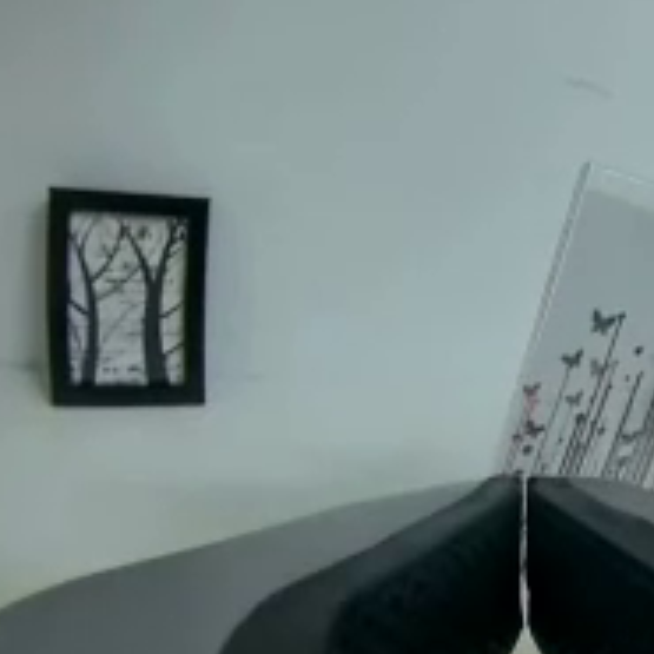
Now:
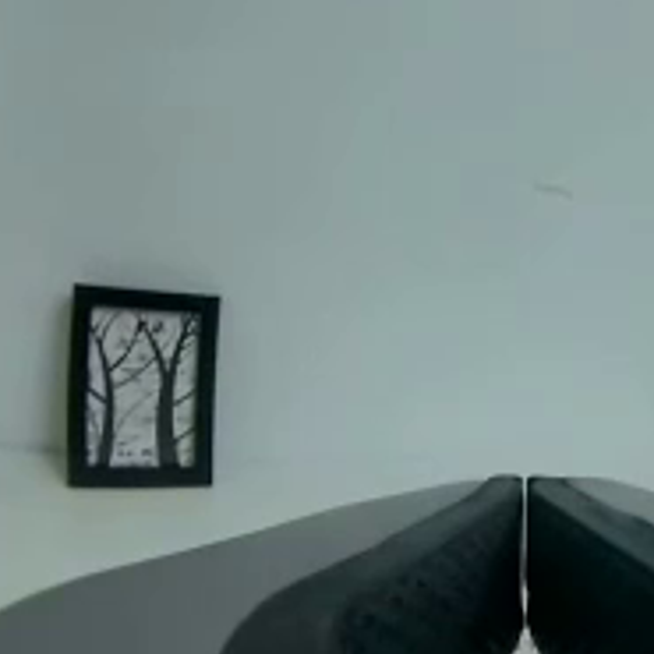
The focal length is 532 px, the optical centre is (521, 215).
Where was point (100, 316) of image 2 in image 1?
[79, 221]
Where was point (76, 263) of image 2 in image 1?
[52, 166]
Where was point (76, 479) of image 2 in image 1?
[59, 397]
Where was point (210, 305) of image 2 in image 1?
[199, 208]
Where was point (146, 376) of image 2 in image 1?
[131, 286]
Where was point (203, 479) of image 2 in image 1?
[194, 397]
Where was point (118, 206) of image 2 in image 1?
[96, 102]
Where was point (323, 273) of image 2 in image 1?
[324, 175]
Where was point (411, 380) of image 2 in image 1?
[422, 294]
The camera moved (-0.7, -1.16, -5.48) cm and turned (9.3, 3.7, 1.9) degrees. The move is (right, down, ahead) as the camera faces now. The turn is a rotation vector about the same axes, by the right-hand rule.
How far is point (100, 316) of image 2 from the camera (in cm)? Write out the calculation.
In image 1: (79, 221)
Lens distortion: too large to triangulate
Estimated depth ≈ 33.4 cm
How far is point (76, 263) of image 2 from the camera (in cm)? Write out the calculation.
In image 1: (52, 166)
Lens distortion: too large to triangulate
Estimated depth ≈ 33.7 cm
